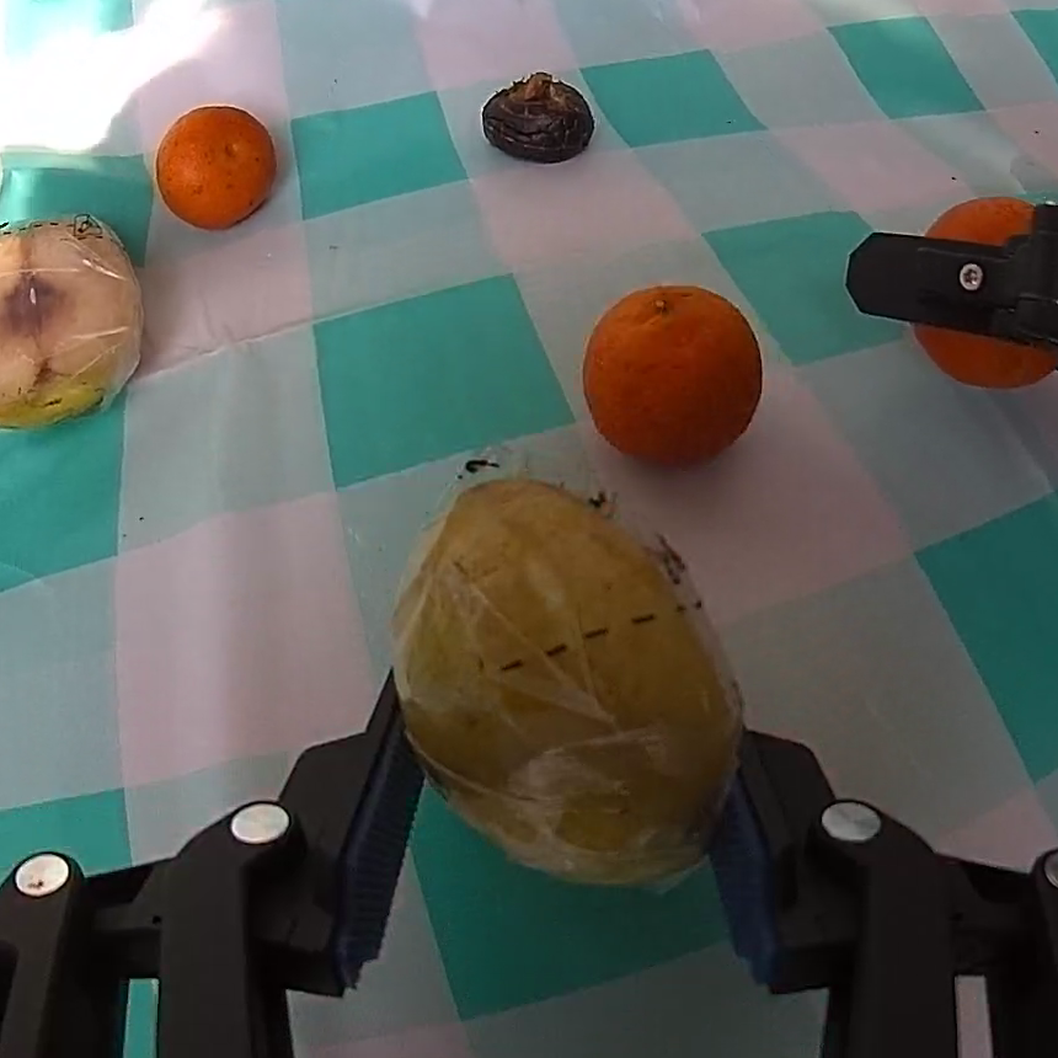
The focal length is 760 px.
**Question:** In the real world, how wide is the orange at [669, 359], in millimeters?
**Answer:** 36 millimeters

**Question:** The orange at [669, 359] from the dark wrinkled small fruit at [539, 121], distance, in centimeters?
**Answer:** 12.5 centimeters

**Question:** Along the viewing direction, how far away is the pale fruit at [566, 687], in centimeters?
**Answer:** 8.1 centimeters

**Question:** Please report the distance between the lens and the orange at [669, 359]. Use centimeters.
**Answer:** 14.5 centimeters

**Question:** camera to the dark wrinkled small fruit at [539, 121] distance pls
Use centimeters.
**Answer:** 22.2 centimeters

